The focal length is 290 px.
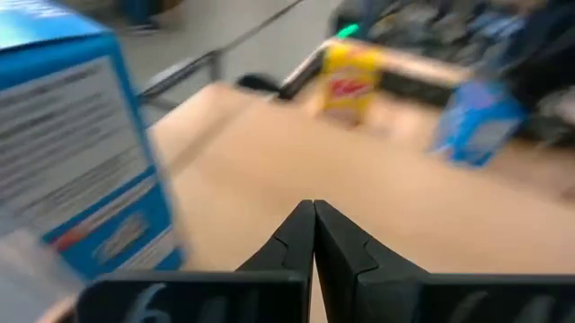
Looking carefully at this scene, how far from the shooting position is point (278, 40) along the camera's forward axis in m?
2.665

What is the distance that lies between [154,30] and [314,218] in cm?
318.8

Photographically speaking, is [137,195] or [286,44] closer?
[137,195]

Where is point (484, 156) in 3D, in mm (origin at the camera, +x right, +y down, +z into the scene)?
(240, -9, 354)

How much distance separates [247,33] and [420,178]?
2.885 meters

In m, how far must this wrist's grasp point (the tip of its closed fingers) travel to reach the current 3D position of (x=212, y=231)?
0.082

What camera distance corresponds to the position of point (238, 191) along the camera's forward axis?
7.45 inches

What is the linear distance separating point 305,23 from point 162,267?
10.491ft

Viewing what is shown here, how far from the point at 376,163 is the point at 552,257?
0.381 feet

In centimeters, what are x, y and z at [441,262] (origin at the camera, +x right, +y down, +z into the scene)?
(8.7, 5.6, 16.4)

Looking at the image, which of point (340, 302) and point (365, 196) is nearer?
point (340, 302)

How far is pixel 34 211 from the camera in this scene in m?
0.088

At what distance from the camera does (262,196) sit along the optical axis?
0.615 ft

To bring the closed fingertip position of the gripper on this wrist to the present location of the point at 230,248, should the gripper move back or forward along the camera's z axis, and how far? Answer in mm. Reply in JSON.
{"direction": "forward", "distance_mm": 52}

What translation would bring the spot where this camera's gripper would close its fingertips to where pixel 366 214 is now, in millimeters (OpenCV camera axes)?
(38, 13, 74)

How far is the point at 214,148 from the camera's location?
0.216m

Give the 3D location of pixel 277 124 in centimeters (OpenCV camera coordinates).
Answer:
(-1.0, -3.3, 24.1)

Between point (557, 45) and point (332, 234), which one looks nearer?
point (332, 234)

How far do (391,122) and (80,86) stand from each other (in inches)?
18.87

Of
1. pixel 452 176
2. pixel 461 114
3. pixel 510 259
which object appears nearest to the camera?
pixel 510 259

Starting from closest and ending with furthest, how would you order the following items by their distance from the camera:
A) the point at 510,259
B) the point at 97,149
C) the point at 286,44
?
the point at 97,149, the point at 510,259, the point at 286,44

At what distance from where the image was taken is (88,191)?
0.334 ft

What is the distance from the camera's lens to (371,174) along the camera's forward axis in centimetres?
20.9

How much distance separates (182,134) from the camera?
224 millimetres

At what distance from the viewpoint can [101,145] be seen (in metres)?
0.099

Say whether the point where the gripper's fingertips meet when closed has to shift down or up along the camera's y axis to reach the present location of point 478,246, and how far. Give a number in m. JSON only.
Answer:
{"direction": "down", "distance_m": 0.030}

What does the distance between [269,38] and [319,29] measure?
1.784ft
